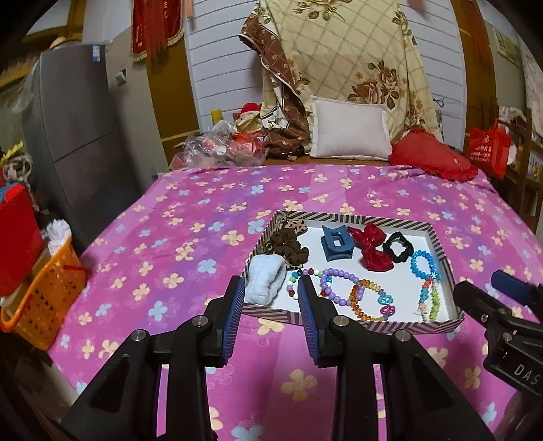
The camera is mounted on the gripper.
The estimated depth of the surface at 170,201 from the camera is 62 cm.
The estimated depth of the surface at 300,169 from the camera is 71 cm.
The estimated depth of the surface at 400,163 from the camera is 73 cm.
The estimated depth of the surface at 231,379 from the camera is 20 cm.
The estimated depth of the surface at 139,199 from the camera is 65 cm.
